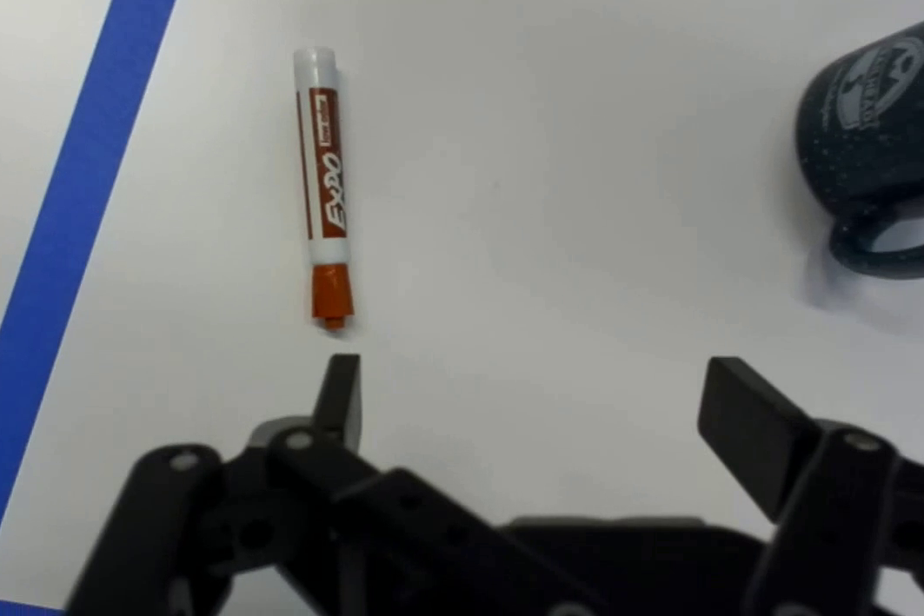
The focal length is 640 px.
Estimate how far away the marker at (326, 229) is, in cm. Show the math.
Physical span: about 12.5 cm
Endpoints: (314, 48), (333, 333)
Span in pixels = sqrt((333 - 314)^2 + (333 - 48)^2) = 286 px
Distance = focal length * physical span / span in pixels = 640 * 12.5 / 286 = 28.0 cm
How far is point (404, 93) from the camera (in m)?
0.295
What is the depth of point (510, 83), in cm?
30.7
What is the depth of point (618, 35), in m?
0.318
